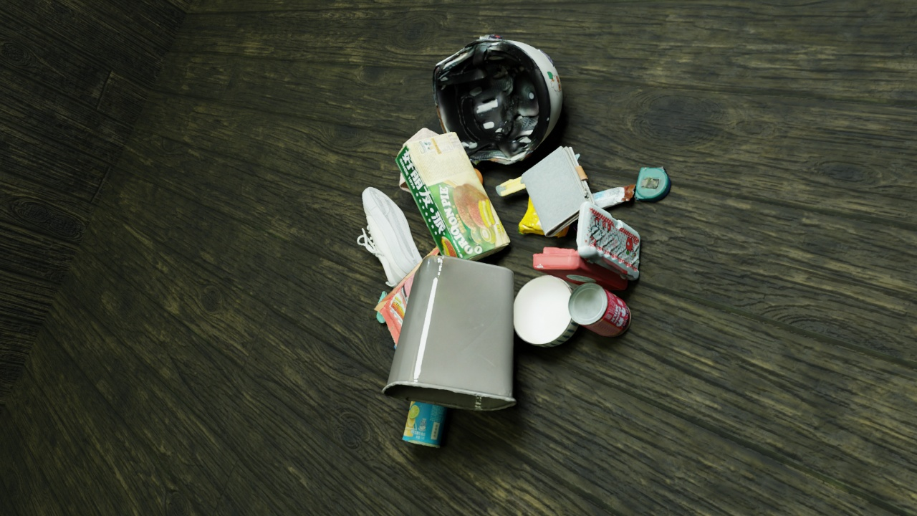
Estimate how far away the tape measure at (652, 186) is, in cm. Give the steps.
Edges: (635, 185), (670, 185)
Actual span across the line of sight ≈ 5.8 cm
Span in the image = 670 - 635 = 35 px
Focal length ≈ 660 px
Depth = focal length × actual span / span in the image = 660 × 5.8 / 35 = 109.4 cm
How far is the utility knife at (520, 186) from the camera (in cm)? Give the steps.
Edges: (495, 188), (582, 169)
Actual span across the line of sight ≈ 16.0 cm
Span in the image = √((582 - 495)² + (188 - 169)²) = 89 px
Depth = focal length × actual span / span in the image = 660 × 16.0 / 89 = 118.7 cm
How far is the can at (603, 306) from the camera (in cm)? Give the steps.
Edges: (570, 295), (629, 325)
Actual span across the line of sight ≈ 10.0 cm
Span in the image = √((629 - 570)² + (325 - 295)²) = 66 px
Depth = focal length × actual span / span in the image = 660 × 10.0 / 66 = 100.0 cm
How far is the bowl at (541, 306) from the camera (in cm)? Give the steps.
Edges: (545, 275), (545, 347)
Actual span across the line of sight ≈ 11.9 cm
Span in the image = 347 - 275 = 72 px
Depth = focal length × actual span / span in the image = 660 × 11.9 / 72 = 109.1 cm
